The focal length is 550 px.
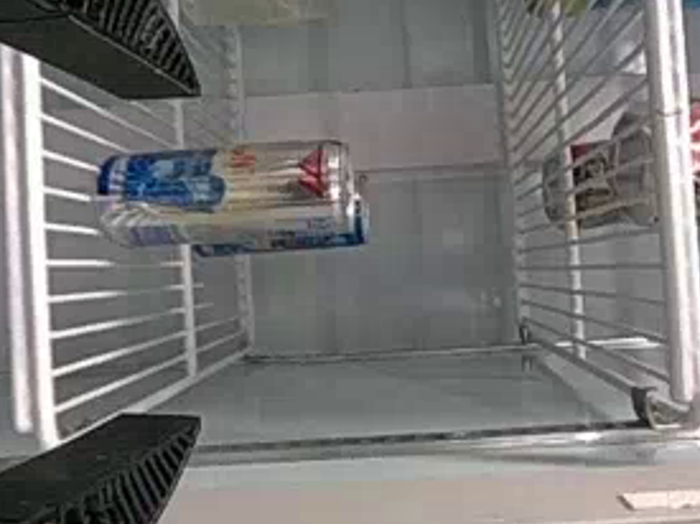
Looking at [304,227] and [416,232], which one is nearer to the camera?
[304,227]

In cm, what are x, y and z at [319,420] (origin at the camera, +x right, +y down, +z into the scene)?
(-1.7, 9.4, 33.2)

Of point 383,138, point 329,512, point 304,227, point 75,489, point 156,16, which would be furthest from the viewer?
point 383,138

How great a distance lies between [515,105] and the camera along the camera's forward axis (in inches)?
21.28

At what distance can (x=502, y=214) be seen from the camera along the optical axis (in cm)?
57.4

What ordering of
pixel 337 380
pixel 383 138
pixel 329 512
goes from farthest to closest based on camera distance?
pixel 383 138 → pixel 337 380 → pixel 329 512

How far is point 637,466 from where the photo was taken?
0.739 ft

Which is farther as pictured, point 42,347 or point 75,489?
point 42,347

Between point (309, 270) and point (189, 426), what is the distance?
423 millimetres

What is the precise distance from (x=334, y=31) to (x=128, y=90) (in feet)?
1.527

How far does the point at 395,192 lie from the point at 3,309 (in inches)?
16.89

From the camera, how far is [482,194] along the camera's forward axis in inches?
22.75

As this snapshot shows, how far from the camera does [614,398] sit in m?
0.328

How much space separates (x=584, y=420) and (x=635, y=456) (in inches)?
1.90

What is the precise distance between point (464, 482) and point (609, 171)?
184 mm

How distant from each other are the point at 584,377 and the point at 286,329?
31.2cm

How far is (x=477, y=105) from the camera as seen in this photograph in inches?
22.05

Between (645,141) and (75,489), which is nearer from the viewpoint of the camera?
(75,489)

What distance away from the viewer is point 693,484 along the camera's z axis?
201 mm

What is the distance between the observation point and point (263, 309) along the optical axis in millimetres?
595

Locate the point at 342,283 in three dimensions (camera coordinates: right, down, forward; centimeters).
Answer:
(-0.7, 2.3, 59.1)

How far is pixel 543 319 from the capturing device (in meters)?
0.527

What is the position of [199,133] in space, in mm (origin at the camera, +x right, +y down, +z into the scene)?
(-153, -133, 584)
